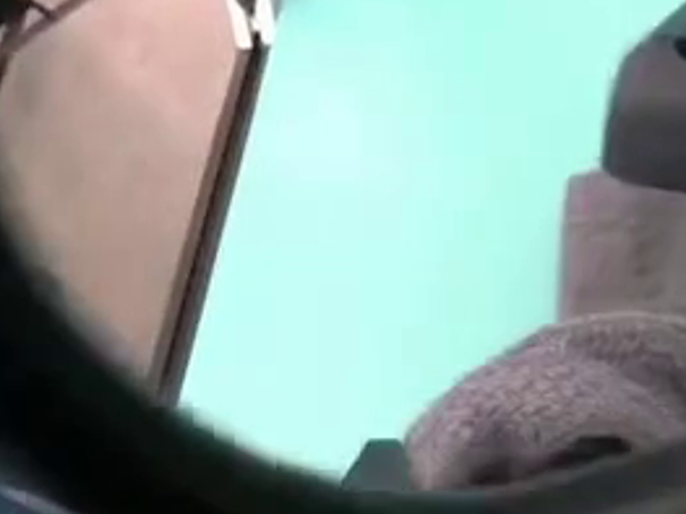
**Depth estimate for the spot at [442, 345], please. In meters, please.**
Around 0.249 meters.

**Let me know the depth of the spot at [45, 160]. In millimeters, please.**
Around 1757 millimeters.

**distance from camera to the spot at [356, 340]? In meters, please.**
Around 0.262 meters.

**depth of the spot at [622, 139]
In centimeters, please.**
Around 14.2 centimeters.

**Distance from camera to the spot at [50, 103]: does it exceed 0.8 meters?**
Yes.

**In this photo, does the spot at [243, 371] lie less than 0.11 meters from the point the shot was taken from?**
No.

